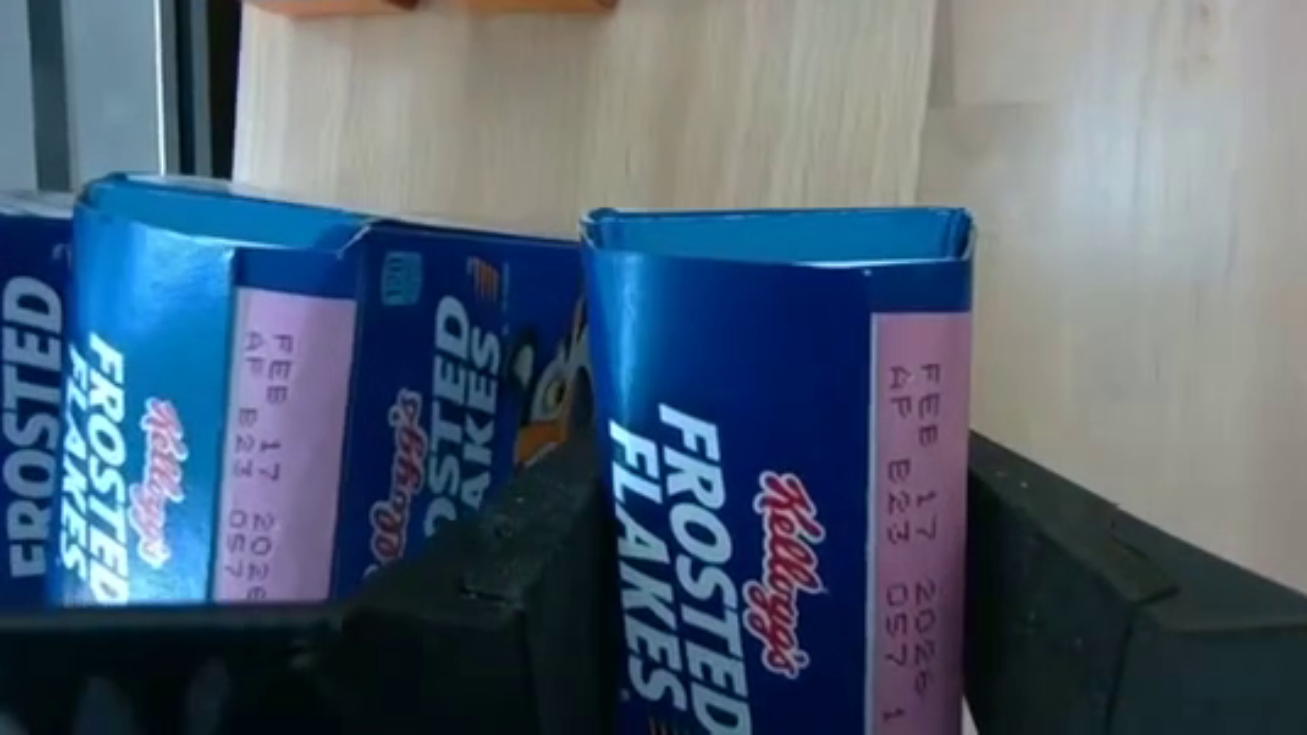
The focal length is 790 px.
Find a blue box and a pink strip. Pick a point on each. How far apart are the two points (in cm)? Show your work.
Blue box: at (328, 355), depth ≈ 8.8 cm
Pink strip: at (919, 340), depth ≈ 7.1 cm
Difference in the image plane ≈ 6.1 cm
Depth difference = 8.8 - 7.1 = 1.7 cm
Total distance = √(difference in the image plane² + depth difference²) = √(6.1² + 1.7²) = 6.3 cm
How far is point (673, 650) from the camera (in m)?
0.077
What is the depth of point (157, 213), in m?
0.091
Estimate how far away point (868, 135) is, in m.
0.195
